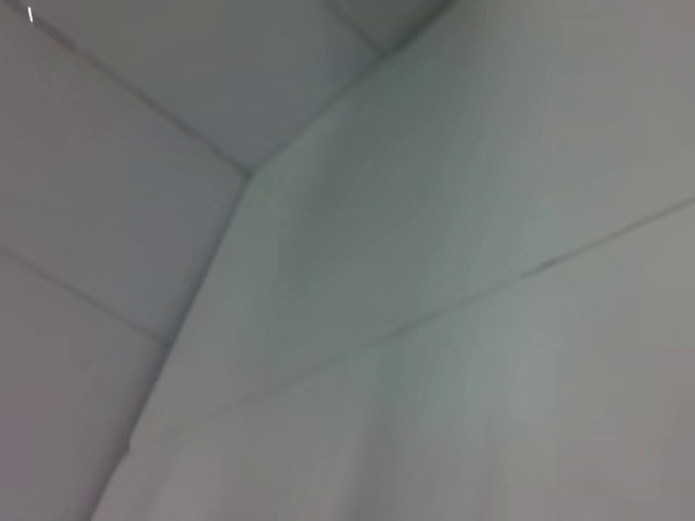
Input: Need depth of the surface at (279,178) from the camera. (in centimetres) Digits only.
Output: 112.6
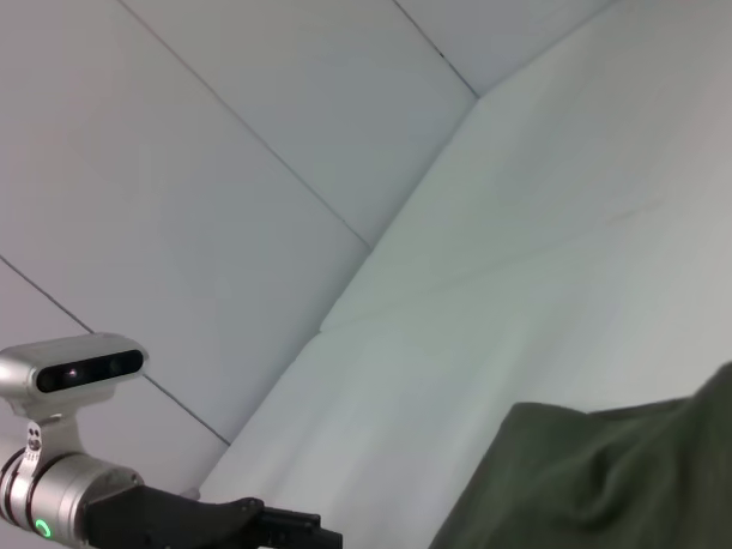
Input: Need depth of the surface at (157,125) from the camera. (in centimetres) Digits only.
Output: 105.9
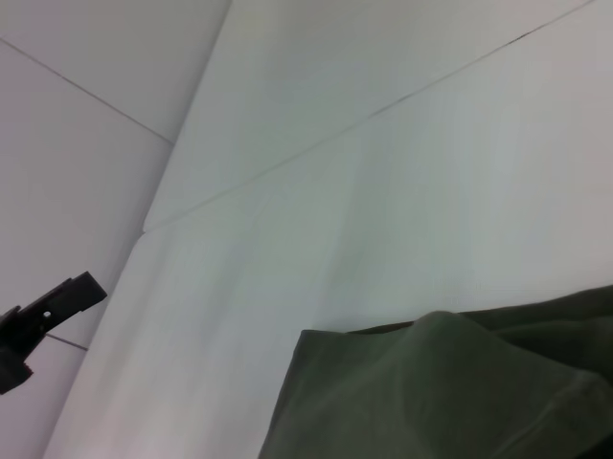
Input: Need depth of the surface at (515,433) from the camera. (in centimetres) Digits only.
Output: 25.7
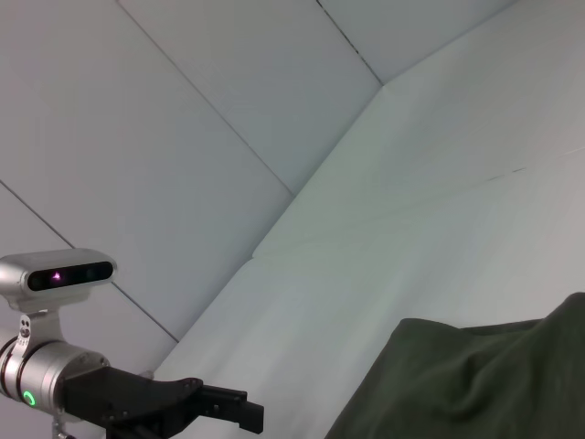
Input: Need depth of the surface at (43,244) from the camera. (in centimetres) Digits only.
Output: 91.2
